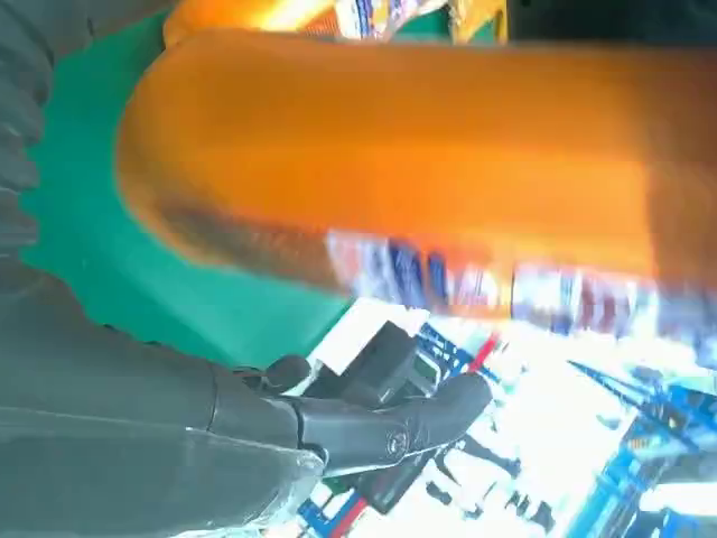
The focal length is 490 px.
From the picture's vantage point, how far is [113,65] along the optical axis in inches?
10.80

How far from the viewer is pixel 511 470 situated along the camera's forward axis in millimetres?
3245

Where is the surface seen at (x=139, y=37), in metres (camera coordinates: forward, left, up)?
(0.276, 0.124, 0.132)

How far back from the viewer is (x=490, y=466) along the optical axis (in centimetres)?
325.6

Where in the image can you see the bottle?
(430,147)

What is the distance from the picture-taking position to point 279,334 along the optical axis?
2.242ft

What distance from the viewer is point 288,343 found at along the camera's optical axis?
732 millimetres

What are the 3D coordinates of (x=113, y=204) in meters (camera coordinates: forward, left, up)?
(0.333, 0.167, 0.044)

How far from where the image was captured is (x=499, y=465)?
10.673ft

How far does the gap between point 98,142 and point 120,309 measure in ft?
0.50

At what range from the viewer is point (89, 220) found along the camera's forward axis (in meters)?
0.32

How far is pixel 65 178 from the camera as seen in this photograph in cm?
29.4
